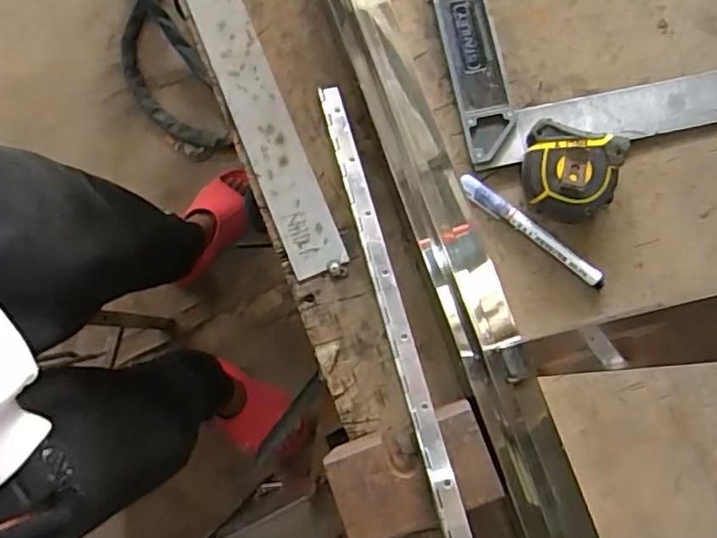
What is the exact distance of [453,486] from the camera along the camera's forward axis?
1.348 feet

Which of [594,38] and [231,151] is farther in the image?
[231,151]

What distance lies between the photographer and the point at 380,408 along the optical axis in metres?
0.49

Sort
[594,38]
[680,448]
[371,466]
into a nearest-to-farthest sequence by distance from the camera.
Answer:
[371,466] → [680,448] → [594,38]

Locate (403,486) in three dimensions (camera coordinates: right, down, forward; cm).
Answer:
(3.0, 14.2, 42.0)

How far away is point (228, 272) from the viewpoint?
128.6cm

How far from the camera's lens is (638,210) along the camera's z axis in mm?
498

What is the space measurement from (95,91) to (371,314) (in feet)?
3.63

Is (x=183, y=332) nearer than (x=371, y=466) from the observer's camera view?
No

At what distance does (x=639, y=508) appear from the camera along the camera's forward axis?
1.531 ft

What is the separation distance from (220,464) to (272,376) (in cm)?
19.7

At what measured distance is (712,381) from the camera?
0.48 m

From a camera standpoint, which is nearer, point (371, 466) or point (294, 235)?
point (371, 466)

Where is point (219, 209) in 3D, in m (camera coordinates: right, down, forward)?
(-0.269, -0.118, 1.229)

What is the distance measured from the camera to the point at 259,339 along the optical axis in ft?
4.10

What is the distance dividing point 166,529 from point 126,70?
922 millimetres

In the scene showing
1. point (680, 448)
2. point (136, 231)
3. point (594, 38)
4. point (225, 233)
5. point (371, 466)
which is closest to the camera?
point (371, 466)

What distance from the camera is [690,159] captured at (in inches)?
19.79

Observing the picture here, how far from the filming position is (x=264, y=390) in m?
1.25

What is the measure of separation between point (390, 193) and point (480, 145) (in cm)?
8.3

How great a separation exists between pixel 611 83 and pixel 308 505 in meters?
0.46

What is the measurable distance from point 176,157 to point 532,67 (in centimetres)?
96.5

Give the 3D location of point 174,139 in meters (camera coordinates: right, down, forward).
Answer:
(-0.385, -0.272, 1.326)
